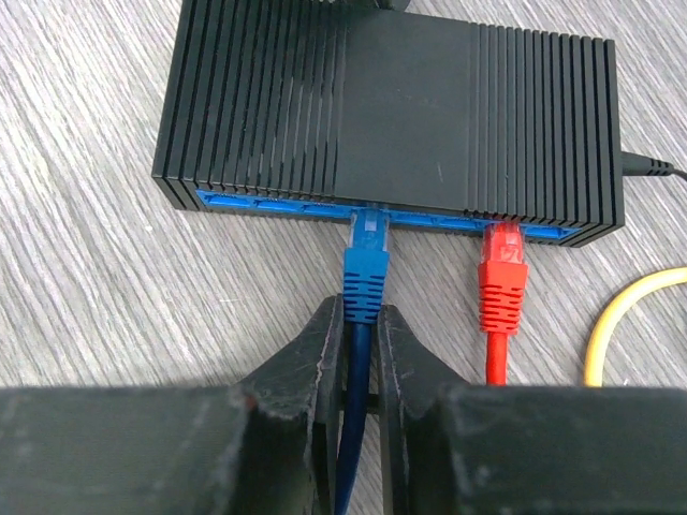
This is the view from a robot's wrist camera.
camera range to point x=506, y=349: 141 millimetres
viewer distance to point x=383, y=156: 132 millimetres
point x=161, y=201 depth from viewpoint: 157 millimetres
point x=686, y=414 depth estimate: 32 millimetres
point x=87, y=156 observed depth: 158 millimetres
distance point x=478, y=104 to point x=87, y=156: 127 millimetres
